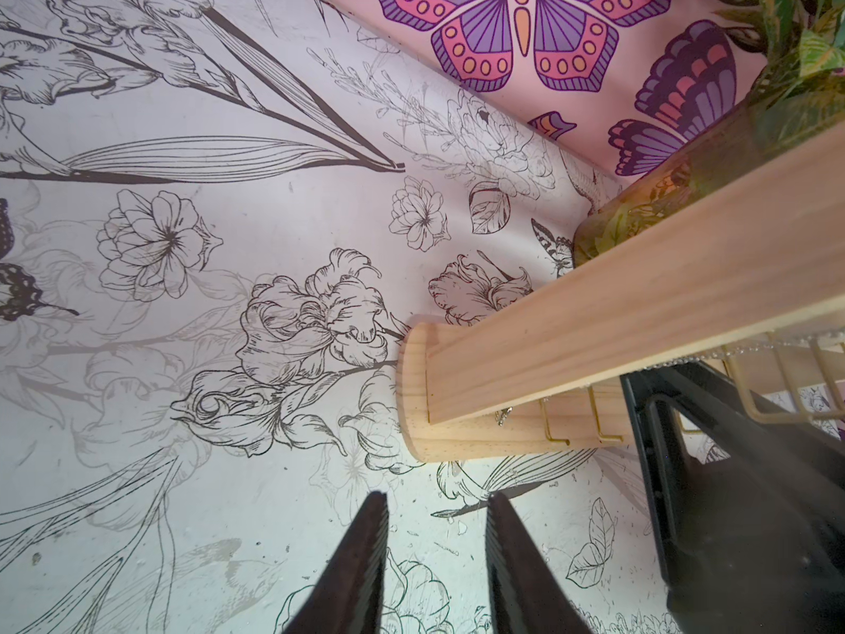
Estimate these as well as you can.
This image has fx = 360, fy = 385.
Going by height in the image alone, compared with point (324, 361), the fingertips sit lower.
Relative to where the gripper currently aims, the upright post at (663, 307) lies 3 inches to the right and 2 inches up.
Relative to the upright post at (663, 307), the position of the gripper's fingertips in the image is lower.
